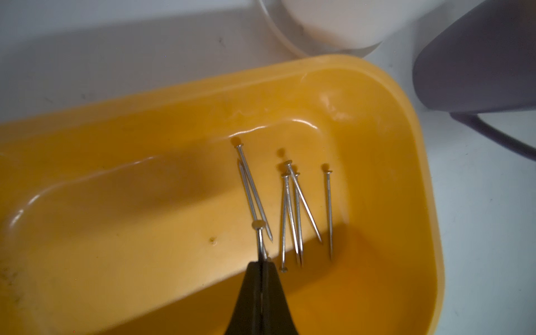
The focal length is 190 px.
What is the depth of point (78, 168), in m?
0.109
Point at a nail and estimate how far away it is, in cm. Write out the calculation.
Position in the image: (239, 147)
Edge pixels: (238, 144), (272, 235)
Span in the image = √((272 − 238)² + (235 − 144)²) = 97 px
Actual span ≈ 7.0 cm
Distance from the camera = focal length × actual span / span in the image = 190 × 7.0 / 97 = 13.7 cm
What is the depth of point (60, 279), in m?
0.116
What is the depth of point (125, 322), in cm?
12.7
